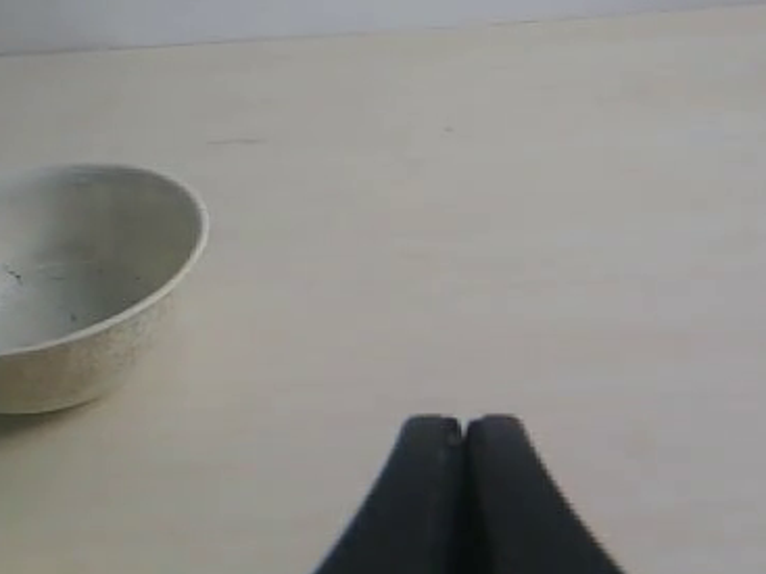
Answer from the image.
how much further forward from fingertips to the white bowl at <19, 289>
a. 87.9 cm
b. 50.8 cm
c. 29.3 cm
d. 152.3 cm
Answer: c
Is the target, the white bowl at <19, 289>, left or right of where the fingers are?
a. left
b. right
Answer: a
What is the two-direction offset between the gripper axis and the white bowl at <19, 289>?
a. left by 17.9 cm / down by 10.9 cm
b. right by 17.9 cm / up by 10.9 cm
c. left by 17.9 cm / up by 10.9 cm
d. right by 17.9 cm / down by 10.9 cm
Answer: a
